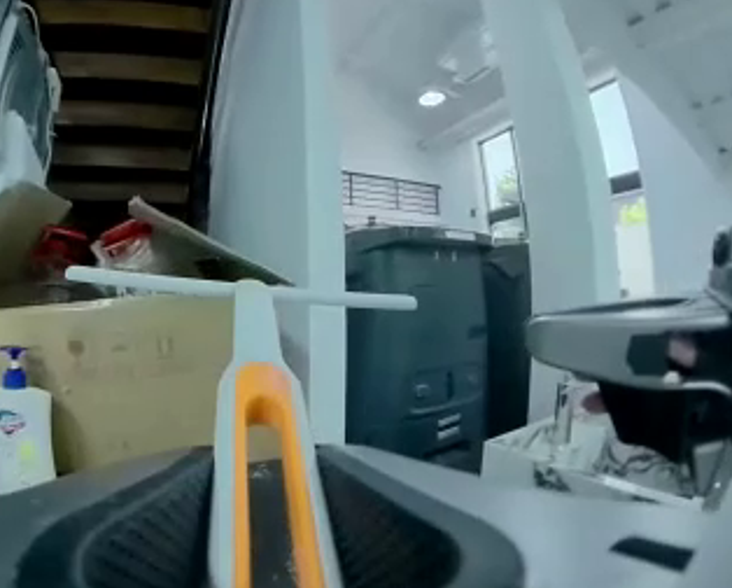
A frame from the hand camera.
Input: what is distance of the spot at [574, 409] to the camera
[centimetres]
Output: 82.5cm
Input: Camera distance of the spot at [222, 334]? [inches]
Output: 17.8in
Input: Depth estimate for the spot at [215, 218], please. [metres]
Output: 2.012m
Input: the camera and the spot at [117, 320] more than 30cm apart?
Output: yes
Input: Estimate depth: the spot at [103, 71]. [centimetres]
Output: 117.9cm
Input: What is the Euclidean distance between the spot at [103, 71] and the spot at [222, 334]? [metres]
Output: 1.696m
